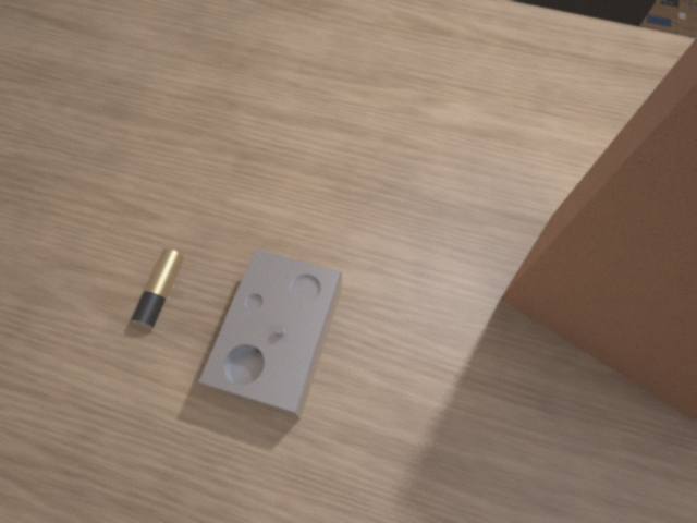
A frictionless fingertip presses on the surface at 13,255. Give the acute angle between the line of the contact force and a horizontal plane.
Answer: 90°
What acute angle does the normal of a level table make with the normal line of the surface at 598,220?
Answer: 90°
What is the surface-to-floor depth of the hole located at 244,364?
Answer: 16 mm
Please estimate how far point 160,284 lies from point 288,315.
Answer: 89 mm
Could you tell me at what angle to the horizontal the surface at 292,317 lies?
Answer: 0°
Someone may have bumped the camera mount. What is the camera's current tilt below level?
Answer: 65°
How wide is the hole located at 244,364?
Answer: 22 mm
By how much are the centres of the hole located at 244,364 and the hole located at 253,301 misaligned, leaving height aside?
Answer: 36 mm
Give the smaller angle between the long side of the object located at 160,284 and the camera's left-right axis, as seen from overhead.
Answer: 76°
